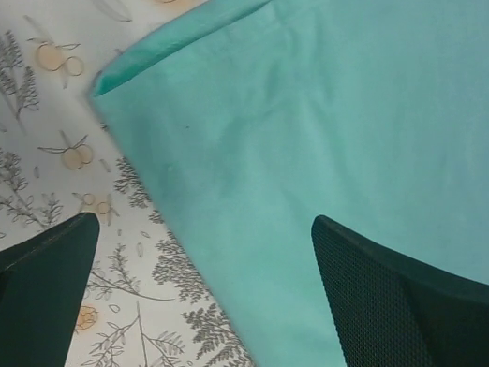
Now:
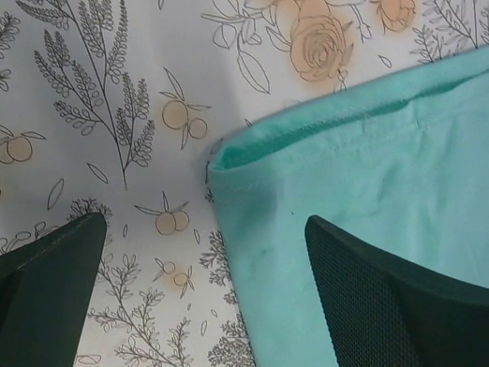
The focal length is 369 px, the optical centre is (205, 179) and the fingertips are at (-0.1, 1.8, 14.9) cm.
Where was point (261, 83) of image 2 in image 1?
[122, 13]
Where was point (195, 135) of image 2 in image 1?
[73, 72]
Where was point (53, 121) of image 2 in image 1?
out of view
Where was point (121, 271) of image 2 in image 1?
[45, 210]
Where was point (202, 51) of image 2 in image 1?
out of view
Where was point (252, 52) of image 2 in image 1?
out of view
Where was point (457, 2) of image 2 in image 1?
out of view
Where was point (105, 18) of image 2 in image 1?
out of view
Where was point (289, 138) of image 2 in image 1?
[159, 57]
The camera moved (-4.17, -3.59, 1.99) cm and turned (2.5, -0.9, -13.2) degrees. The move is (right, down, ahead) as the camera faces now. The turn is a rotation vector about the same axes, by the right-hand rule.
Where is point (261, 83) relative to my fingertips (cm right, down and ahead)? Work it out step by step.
Match in image 1: (122, 13)
Lens distortion: small
With the camera's turn undone = (122, 13) rotated by (-2.5, 0.9, 13.2) degrees = (167, 19)
Disparity in x = 167 - 261 = -94 px
Pixels from centre = 167 - 205 = -38 px
Depth = (focal length · move right - pixels from centre · move ahead) / disparity = (369 · (-4.17) - (-38) · 1.99) / (-94) = (-1538.73 - (-75.62)) / (-94) = -1463.11 / (-94) = 15.6 cm
Right of the camera = (x - centre x) · depth / focal length = (261 - 205) · 15.6 / 369 = 2.4 cm
Down from the camera = (y - centre y) · depth / focal length = (83 - 179) · 15.6 / 369 = -4.1 cm
From the fingertips = (right, down, depth) - fingertips = (2.4, -4.1, 15.6) - (-0.1, 1.8, 14.9) = (2.5, -5.9, 0.7) cm
Is that point where the fingertips would close? no
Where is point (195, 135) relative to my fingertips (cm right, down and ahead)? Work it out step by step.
Match in image 1: (73, 72)
Lens distortion: small
With the camera's turn undone = (73, 72) rotated by (-2.5, 0.9, 13.2) degrees = (107, 64)
Disparity in x = 107 - 195 = -88 px
Pixels from centre = 107 - 205 = -98 px
Depth = (focal length · move right - pixels from centre · move ahead) / disparity = (369 · (-4.17) - (-98) · 1.99) / (-88) = (-1538.73 - (-195.02)) / (-88) = -1343.71 / (-88) = 15.3 cm
Right of the camera = (x - centre x) · depth / focal length = (195 - 205) · 15.3 / 369 = -0.4 cm
Down from the camera = (y - centre y) · depth / focal length = (135 - 179) · 15.3 / 369 = -1.8 cm
From the fingertips = (right, down, depth) - fingertips = (-0.4, -1.8, 15.3) - (-0.1, 1.8, 14.9) = (-0.3, -3.6, 0.4) cm
Is that point where the fingertips would close? no
